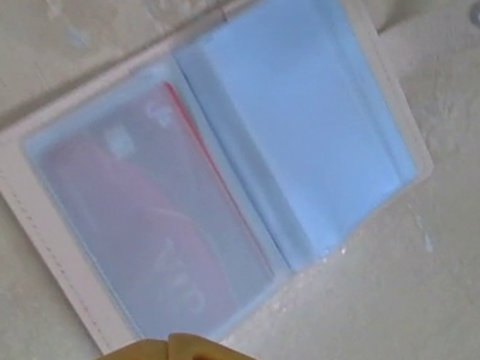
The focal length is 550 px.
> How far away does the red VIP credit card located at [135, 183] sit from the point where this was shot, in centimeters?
Depth: 19.5 centimeters.
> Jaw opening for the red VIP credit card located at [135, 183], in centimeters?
Best guess: 5.6 centimeters.
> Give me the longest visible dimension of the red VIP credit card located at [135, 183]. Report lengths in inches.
I'd say 3.5 inches.
